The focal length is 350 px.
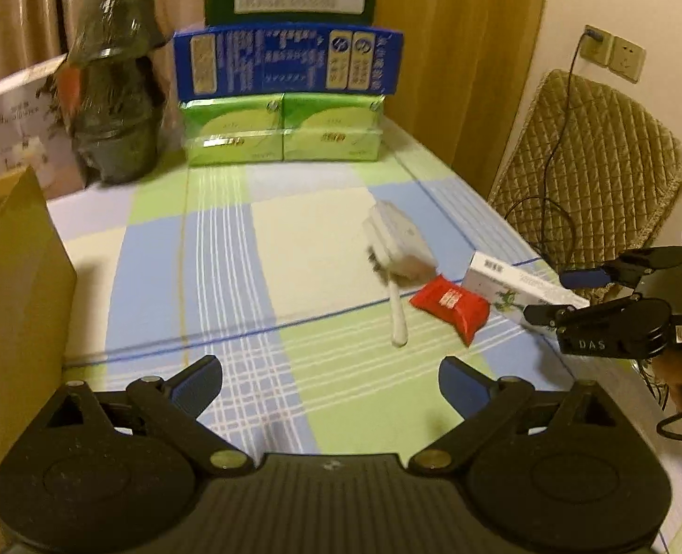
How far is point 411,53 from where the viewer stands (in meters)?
0.59

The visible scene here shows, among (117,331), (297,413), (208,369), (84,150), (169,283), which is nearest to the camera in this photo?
(208,369)

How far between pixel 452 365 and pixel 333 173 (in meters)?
0.36

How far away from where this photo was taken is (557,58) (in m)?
0.62

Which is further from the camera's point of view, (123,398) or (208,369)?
(208,369)

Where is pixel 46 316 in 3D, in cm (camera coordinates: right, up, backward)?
(-22.6, -3.1, -19.7)

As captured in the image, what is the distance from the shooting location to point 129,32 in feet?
0.84

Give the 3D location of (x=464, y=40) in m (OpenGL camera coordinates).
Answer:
(0.275, 0.514, -0.602)

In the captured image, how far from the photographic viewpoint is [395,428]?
8.62 inches

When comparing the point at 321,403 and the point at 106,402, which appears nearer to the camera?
the point at 106,402

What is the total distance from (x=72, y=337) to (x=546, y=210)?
0.90m

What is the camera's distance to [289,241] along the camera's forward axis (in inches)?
13.45

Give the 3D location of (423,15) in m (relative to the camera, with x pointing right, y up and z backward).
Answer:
(0.166, 0.513, -0.531)

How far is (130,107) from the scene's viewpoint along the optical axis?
1.071 feet

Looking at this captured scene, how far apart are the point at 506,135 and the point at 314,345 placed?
0.89 metres

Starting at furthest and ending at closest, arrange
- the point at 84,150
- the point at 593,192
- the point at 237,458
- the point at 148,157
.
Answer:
the point at 593,192
the point at 148,157
the point at 84,150
the point at 237,458

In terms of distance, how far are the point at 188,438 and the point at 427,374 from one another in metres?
0.21

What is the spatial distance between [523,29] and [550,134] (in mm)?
285

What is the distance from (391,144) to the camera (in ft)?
1.74

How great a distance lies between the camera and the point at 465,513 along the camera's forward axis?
0.149ft

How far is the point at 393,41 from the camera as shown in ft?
1.17

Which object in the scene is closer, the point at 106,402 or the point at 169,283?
the point at 106,402

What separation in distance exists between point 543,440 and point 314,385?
0.19 metres
